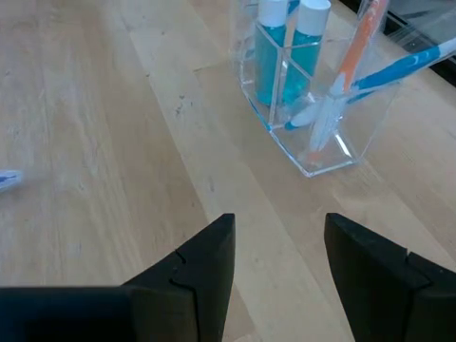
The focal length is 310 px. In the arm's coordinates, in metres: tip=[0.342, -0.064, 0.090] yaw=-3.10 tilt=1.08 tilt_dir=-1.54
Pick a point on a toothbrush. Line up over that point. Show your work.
Toothbrush: at (408, 62)
Where the gripper would land: (264, 307)
Offset right in the image ~ 0.085 m
Offset up in the image ~ 0.112 m
Image right, in the arm's axes = (cos(yaw), sin(yaw)) = (cos(-3.10), sin(-3.10)) = (-0.999, -0.042)
Image up, in the arm's axes = (-sin(yaw), cos(yaw)) = (0.042, -0.999)
Move = offset right * image right + offset up * image up = 0.085 * (-0.999, -0.042) + 0.112 * (0.042, -0.999) = (-0.080, -0.115) m
New position = tip + move = (0.342, -0.064) + (-0.080, -0.115) = (0.262, -0.179) m
Distance to move = sqrt((-0.080)**2 + (-0.115)**2) = 0.140 m
Lined up to begin with (within 0.02 m)? 0.140 >= 0.02, so no
